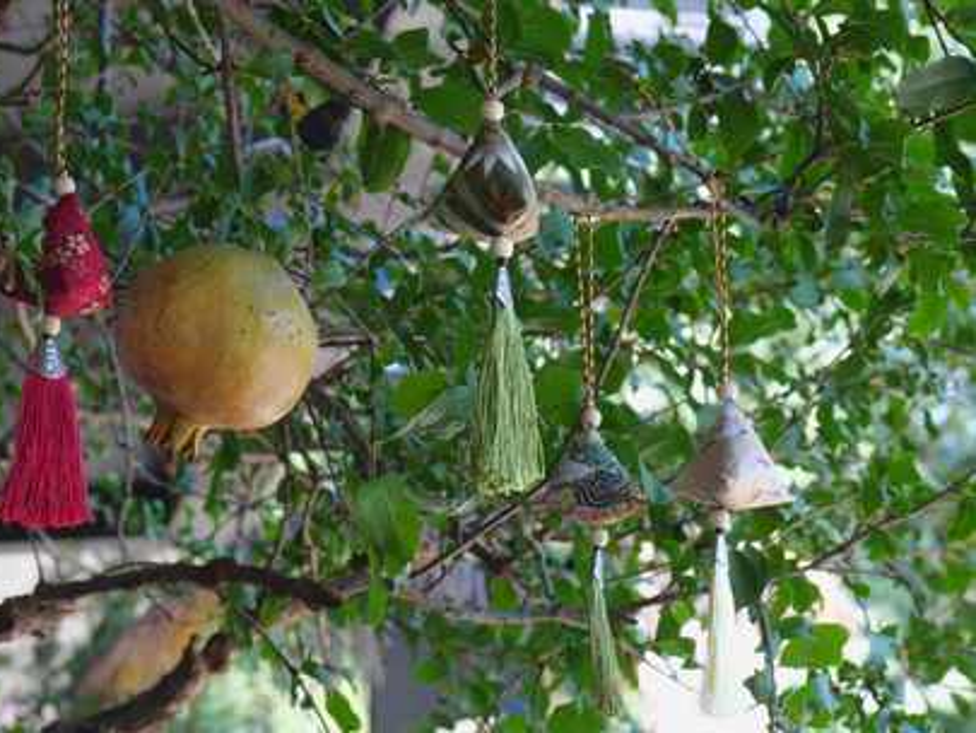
Quick check: width of the yellow-green pomegranate at x=215, y=343?
(A) 0.05 metres (B) 0.08 metres
(B) 0.08 metres
Quick check: width of the small hanging ornament at x=728, y=493?
(A) 0.01 metres (B) 0.05 metres (C) 0.02 metres (D) 0.03 metres
(B) 0.05 metres
Which item takes up more length in the real world, the hanging string at x=721, y=290 or the red tassel at x=46, y=382?
(A) the red tassel (B) the hanging string
(A) the red tassel
What's the distance between the small hanging ornament at x=728, y=493 and the white tassel at x=724, y=640?
(A) 0.10 metres (B) 0.16 metres (C) 0.07 metres
(C) 0.07 metres
Determine whether the green tassel at x=504, y=406 is narrower than 0.01 metres.
(A) No (B) Yes
(A) No
Length of the white tassel at x=724, y=640?
(A) 0.40 metres (B) 0.19 metres (C) 0.09 metres (D) 0.87 metres
(C) 0.09 metres
